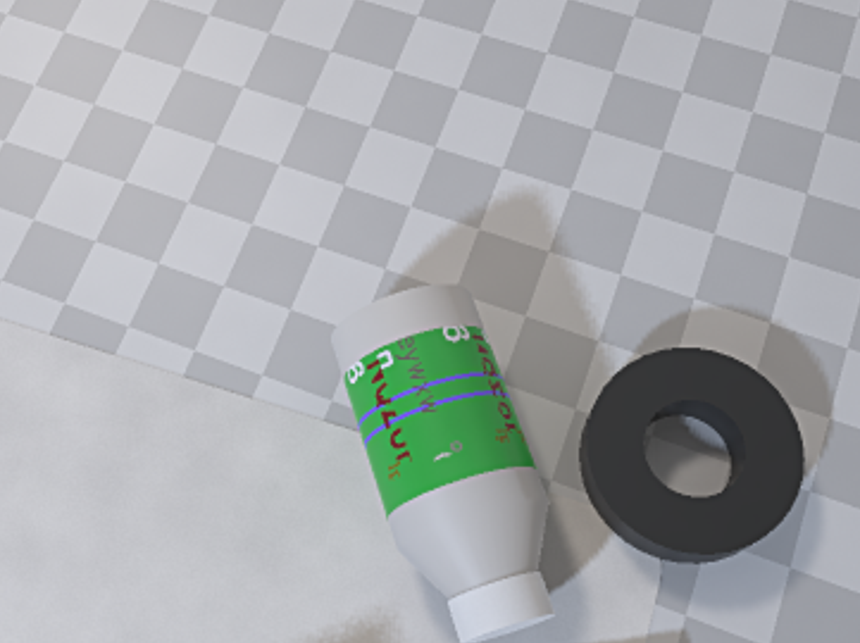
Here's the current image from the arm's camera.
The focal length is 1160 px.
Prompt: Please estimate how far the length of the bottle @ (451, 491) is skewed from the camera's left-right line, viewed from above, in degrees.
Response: 72 deg

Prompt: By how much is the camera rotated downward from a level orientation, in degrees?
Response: 70 deg

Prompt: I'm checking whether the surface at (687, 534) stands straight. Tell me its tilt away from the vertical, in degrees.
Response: 90 deg

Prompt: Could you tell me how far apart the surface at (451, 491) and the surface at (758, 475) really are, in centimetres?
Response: 10.3 centimeters

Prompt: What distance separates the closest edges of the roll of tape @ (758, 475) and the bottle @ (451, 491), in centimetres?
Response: 1.8 centimeters

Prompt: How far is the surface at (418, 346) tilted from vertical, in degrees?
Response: 89 deg

